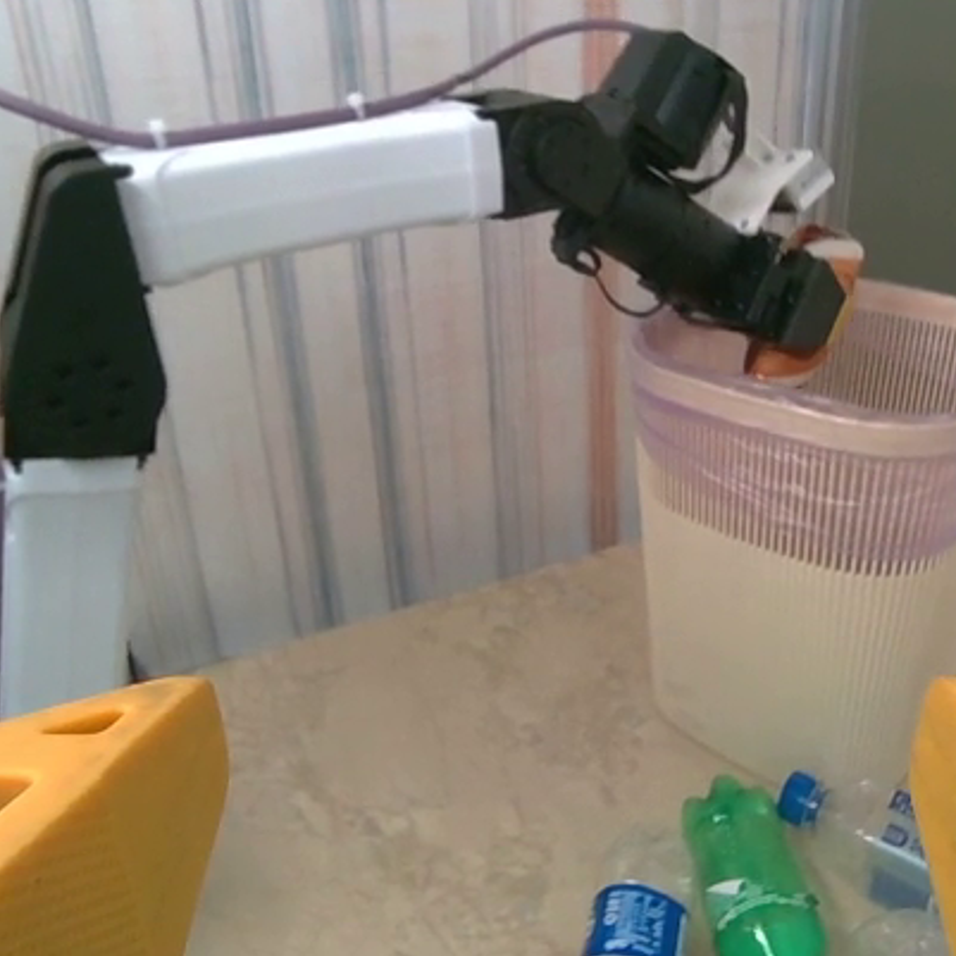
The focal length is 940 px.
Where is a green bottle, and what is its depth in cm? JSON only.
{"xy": [761, 902], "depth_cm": 50.9}
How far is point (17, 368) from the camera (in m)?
0.38
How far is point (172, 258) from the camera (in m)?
0.40
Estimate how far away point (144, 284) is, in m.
0.40
